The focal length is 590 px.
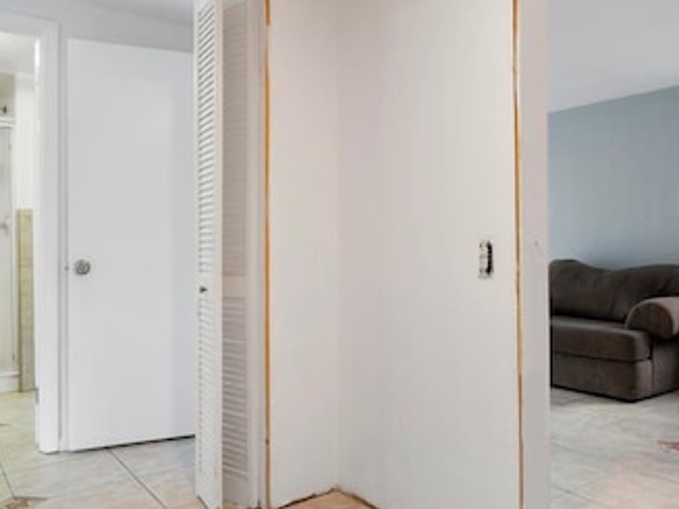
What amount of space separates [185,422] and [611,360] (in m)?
2.74

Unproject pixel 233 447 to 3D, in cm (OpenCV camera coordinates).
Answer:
(-42, 79, 253)

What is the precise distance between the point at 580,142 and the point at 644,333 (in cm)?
224

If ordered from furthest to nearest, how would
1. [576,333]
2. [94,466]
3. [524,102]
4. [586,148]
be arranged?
[586,148] > [576,333] > [94,466] > [524,102]

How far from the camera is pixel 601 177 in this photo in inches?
206

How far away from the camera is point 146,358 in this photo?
3382mm

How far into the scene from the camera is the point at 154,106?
134 inches

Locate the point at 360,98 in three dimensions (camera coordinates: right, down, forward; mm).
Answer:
(97, -643, 2444)

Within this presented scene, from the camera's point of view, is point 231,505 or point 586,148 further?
point 586,148

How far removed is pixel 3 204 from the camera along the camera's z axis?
4890 millimetres

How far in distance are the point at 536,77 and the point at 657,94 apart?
3784mm

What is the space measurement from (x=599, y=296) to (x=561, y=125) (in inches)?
73.3

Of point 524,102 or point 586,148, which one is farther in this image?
point 586,148

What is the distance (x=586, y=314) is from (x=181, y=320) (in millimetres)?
3146

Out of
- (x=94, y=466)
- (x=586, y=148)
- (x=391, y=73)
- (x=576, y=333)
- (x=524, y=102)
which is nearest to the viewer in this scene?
(x=524, y=102)

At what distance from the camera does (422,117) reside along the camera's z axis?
2111 millimetres

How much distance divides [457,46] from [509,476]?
4.54 feet

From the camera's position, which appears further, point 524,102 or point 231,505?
point 231,505

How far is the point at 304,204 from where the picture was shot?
2523mm

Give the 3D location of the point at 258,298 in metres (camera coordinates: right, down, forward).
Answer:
(-0.31, 0.17, 2.45)

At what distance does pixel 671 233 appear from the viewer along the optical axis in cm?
469

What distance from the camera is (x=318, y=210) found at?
256 centimetres

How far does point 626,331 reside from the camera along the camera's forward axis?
12.8 feet
